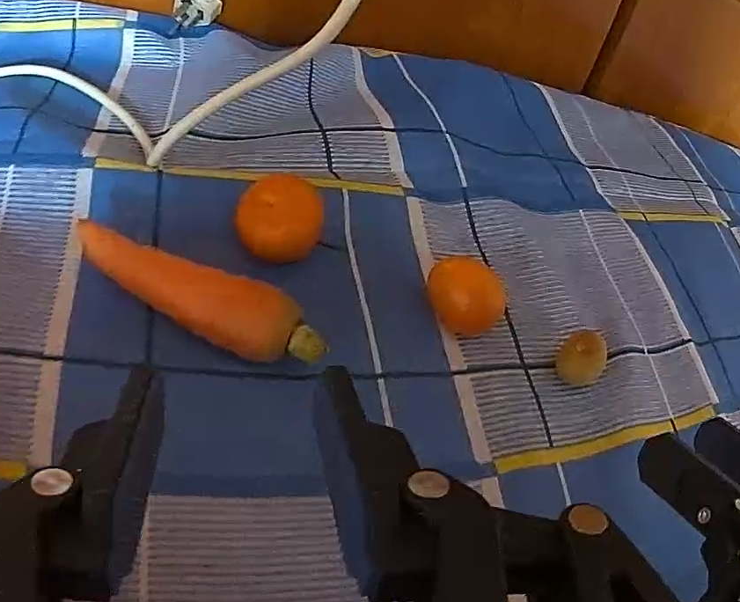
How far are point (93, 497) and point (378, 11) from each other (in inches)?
15.51

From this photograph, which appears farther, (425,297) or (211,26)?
(211,26)

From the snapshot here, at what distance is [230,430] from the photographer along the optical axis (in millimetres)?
192

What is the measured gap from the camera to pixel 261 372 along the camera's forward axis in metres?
0.211

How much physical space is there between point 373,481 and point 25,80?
1.065 feet

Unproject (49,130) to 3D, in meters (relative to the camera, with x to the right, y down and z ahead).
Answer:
(-0.164, -0.088, 0.234)

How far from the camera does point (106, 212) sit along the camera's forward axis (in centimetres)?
22.6

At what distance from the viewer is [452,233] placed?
0.292 meters

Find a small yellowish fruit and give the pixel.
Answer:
(582, 355)

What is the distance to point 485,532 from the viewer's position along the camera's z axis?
75 mm

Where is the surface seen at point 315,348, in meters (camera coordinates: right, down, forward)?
(-0.021, 0.018, 0.207)

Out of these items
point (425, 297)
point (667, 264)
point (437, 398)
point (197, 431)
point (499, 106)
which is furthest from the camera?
point (499, 106)

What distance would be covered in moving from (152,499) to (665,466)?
0.175 m

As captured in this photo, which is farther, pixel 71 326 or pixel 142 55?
pixel 142 55

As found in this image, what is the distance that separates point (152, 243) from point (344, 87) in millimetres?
178

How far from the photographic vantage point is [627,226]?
34.7cm

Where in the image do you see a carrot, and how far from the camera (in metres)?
[194,297], 0.200 metres

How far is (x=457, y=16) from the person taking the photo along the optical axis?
389 mm

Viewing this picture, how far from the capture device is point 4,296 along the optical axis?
0.607 ft
